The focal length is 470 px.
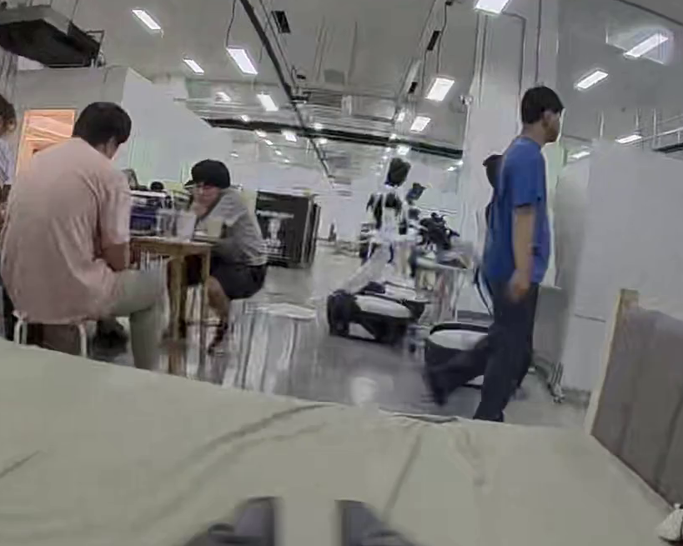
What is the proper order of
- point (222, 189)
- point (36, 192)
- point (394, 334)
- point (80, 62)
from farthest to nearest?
1. point (80, 62)
2. point (394, 334)
3. point (222, 189)
4. point (36, 192)

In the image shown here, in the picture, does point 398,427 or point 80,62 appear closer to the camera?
point 398,427

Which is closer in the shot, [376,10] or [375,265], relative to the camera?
[375,265]

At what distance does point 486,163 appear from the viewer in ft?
10.09

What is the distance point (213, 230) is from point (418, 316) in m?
2.18

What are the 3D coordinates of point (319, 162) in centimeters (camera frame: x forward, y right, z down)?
(820.5, -37.0, -195.3)

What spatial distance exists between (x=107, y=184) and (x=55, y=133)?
20.279 ft

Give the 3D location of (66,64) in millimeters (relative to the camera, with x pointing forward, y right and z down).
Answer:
(6142, -4225, -3315)

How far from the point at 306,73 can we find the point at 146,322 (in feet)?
24.43

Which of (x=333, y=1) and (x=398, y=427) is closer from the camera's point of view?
(x=398, y=427)

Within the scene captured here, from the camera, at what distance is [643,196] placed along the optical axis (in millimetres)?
2763

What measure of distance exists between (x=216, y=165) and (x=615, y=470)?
2.47 m

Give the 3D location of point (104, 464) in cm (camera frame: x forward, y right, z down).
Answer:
(62.8, -36.2, 29.3)

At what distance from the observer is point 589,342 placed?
292.8 centimetres

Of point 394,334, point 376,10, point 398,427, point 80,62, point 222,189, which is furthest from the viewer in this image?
point 376,10

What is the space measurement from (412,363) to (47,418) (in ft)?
9.56

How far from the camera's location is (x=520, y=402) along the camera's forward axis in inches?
110.47

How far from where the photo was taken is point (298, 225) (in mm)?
7845

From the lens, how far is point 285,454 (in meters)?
0.79

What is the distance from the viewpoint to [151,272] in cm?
196.8

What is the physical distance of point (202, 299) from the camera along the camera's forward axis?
2.56 m

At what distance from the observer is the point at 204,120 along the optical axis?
8249 millimetres

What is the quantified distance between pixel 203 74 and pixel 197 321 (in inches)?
260.32
